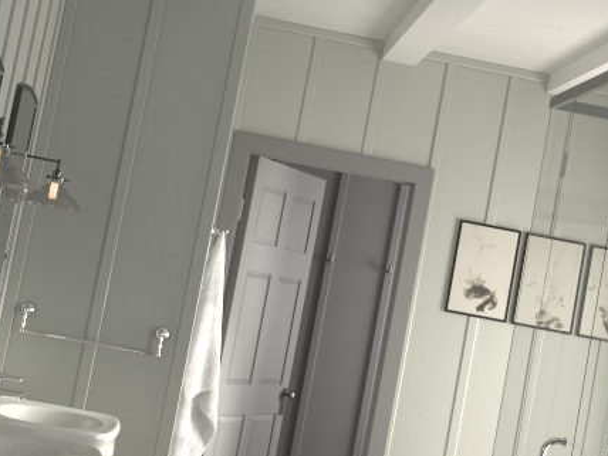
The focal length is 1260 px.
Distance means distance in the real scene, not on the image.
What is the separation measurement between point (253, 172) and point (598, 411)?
3032 millimetres

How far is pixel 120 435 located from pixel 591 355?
2.18 meters

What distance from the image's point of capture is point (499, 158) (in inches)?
246

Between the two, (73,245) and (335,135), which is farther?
(335,135)

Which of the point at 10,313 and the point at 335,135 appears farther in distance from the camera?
the point at 335,135

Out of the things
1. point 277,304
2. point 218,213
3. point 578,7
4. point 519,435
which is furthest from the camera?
point 277,304

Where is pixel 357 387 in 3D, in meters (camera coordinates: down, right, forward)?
(0.94, 0.31, 7.49)

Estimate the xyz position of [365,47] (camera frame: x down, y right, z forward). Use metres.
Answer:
(-0.90, 0.31, 6.22)

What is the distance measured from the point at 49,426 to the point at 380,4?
7.79ft

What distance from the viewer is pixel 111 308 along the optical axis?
508 centimetres

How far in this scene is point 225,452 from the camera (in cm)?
634

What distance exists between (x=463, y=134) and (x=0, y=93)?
282 cm

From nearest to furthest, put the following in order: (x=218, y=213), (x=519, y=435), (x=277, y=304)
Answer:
1. (x=519, y=435)
2. (x=218, y=213)
3. (x=277, y=304)

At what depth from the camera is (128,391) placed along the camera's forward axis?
5074 mm

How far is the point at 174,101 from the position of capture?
16.8 feet

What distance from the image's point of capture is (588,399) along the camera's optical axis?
3.58m

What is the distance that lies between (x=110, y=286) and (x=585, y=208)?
2046 mm

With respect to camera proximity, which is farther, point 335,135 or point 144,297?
point 335,135

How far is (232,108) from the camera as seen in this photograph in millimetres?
5132

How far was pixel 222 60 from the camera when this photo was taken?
16.9 ft

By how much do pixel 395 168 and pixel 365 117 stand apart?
294 mm

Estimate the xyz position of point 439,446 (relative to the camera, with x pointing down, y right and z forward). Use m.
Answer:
(1.07, 0.66, 6.20)

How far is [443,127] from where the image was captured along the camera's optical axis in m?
6.24
